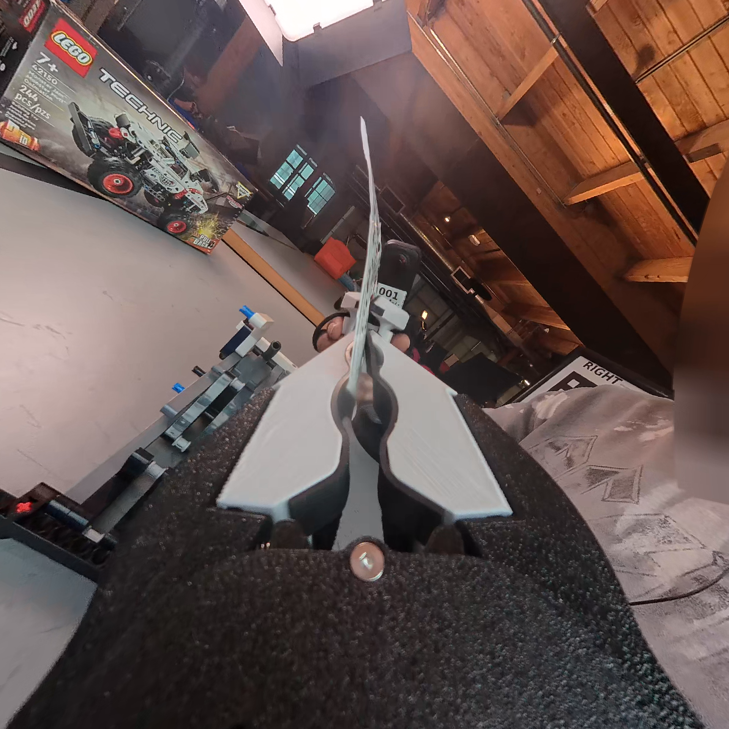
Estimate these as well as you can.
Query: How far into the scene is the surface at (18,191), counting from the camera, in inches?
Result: It's 10.8 in away.
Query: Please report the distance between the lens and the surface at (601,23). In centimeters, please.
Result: I'd estimate 224.1 cm.
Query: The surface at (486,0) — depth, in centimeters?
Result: Approximately 276.6 cm.
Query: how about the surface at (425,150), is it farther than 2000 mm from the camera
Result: Yes
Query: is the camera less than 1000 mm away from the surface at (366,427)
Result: Yes
